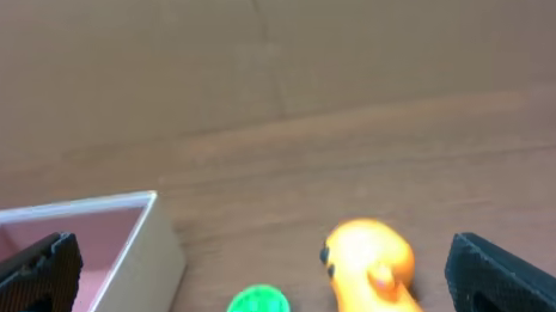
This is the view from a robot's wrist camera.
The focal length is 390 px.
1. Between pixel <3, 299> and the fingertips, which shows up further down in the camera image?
pixel <3, 299>
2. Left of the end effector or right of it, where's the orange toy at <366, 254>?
right
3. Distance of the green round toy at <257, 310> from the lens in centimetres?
30.5
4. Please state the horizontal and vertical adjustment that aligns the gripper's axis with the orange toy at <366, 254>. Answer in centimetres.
8.0 right, then 14.4 down
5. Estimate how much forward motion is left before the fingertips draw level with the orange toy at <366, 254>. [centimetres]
14.7
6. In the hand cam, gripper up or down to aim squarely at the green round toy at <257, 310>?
down
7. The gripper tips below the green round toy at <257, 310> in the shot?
no
